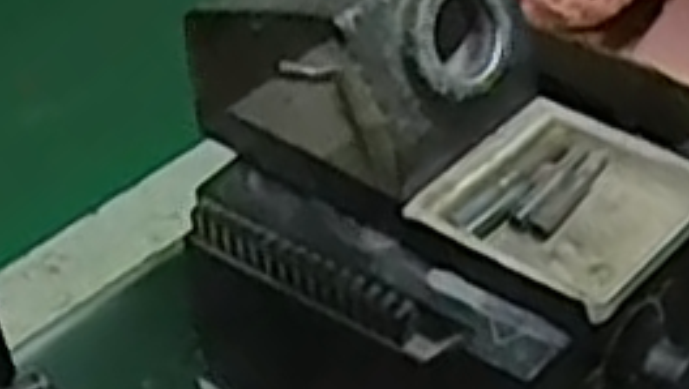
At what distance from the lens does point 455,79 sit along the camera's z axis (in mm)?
430

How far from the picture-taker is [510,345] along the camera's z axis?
412mm

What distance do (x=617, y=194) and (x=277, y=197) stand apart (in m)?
0.107

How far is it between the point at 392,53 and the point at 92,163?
44.1cm

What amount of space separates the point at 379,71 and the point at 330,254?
6.3 cm

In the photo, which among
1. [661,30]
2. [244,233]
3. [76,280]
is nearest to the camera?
[244,233]

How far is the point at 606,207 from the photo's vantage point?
1.473ft

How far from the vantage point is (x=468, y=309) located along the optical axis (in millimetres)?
430

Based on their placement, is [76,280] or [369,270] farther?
[76,280]

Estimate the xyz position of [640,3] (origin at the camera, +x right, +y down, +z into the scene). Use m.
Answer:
(0.134, -0.086, 0.669)

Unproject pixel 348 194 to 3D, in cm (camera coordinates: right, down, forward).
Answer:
(0.1, 0.0, 46.5)

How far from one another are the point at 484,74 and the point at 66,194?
0.450m

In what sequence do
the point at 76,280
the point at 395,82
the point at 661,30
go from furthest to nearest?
the point at 661,30
the point at 76,280
the point at 395,82

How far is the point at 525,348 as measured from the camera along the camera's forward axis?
1.354ft

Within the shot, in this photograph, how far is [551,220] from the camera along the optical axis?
43.3 cm

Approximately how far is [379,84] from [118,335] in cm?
17.2

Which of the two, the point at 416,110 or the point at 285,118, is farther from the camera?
the point at 285,118

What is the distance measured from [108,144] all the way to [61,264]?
27.8cm

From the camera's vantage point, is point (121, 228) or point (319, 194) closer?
point (319, 194)

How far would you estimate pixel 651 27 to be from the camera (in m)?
0.671

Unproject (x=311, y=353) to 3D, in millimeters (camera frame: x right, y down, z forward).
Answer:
(-12, 57, 526)

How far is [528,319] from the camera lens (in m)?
0.420

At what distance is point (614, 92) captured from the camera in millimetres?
643
